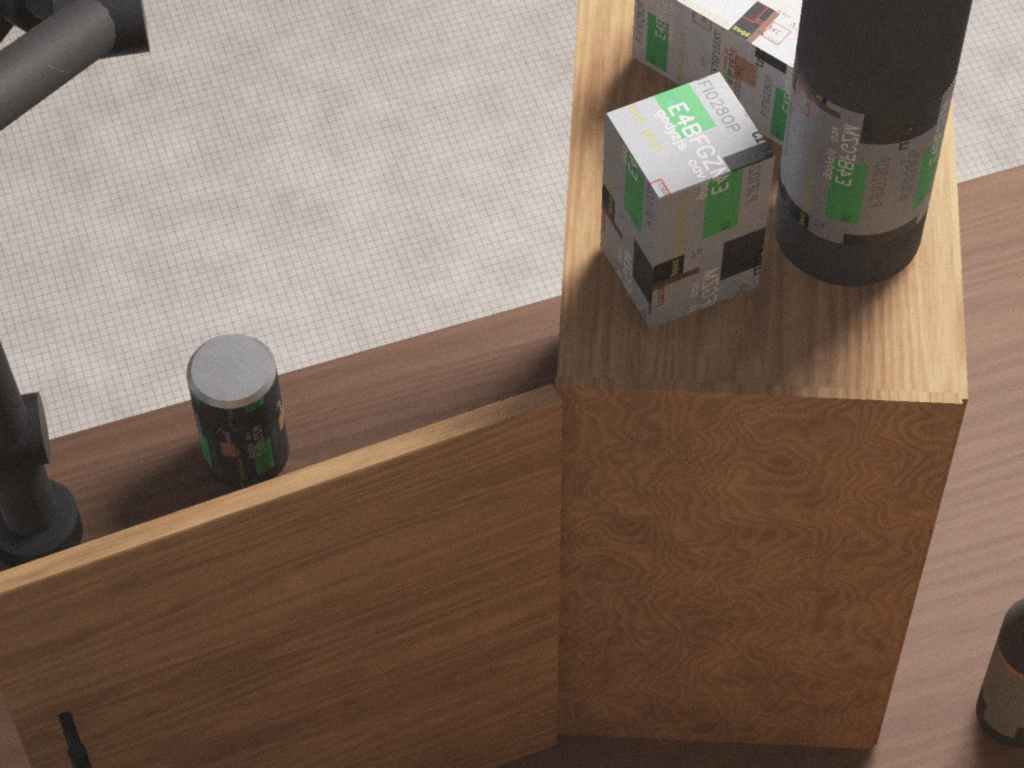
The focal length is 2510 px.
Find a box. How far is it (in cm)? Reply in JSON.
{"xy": [684, 199], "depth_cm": 135.3}
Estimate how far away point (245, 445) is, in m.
1.86
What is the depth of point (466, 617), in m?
1.58
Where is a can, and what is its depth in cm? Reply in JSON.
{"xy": [238, 410], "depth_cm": 182.1}
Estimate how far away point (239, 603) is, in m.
1.46
